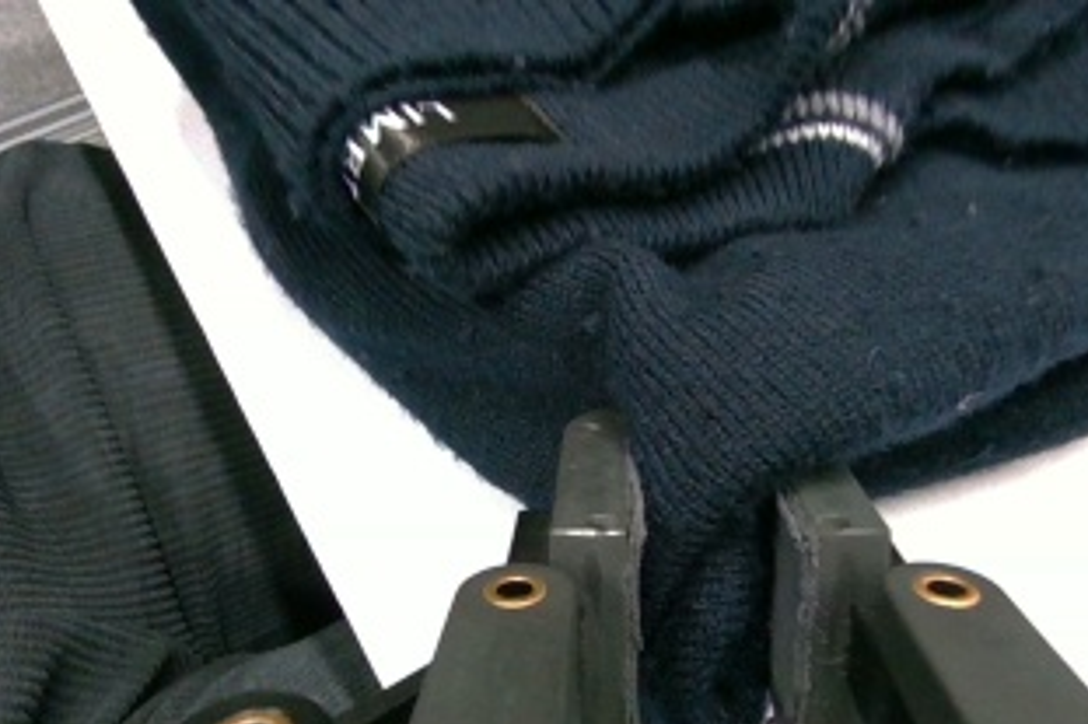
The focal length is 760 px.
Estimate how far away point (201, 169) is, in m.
0.170
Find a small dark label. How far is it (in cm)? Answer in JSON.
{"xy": [414, 127], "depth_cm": 9.3}
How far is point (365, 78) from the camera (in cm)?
9.3
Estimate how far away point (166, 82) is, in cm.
18.2
